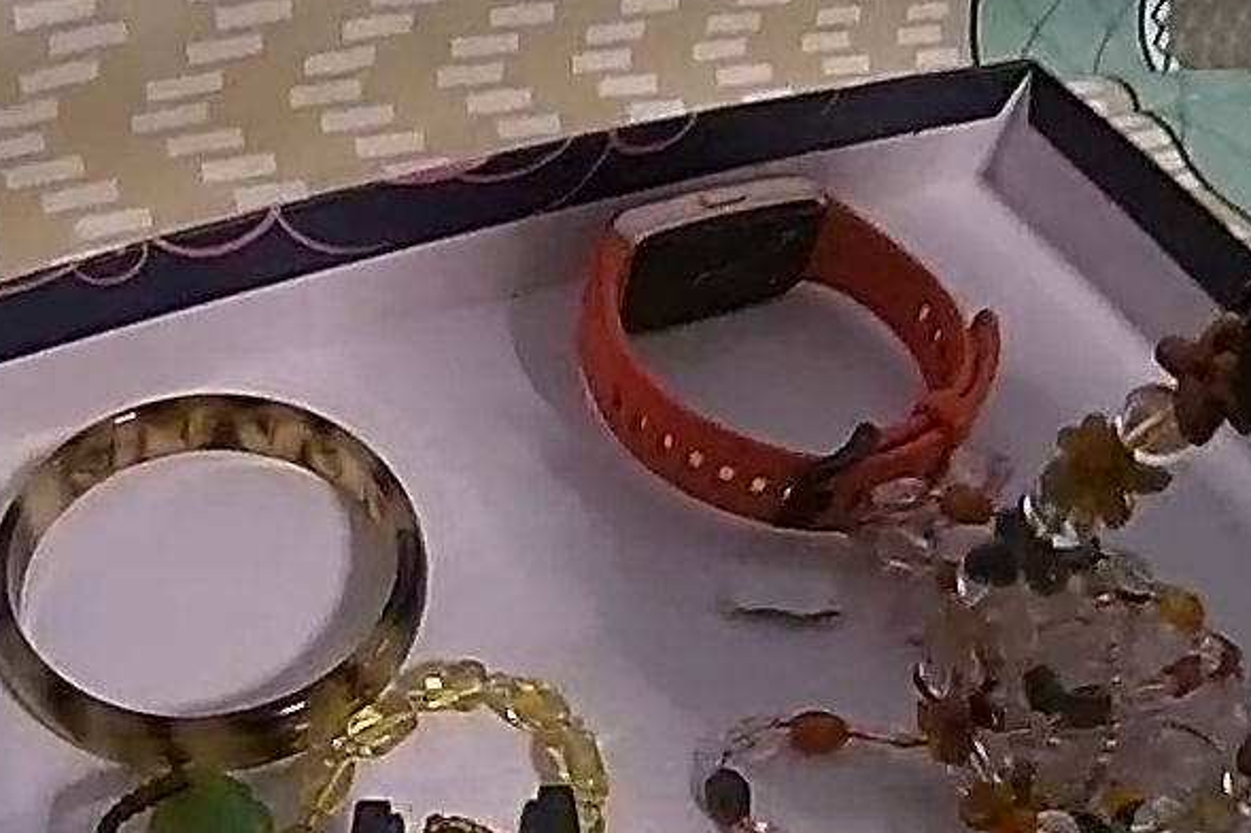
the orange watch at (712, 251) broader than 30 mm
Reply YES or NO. YES
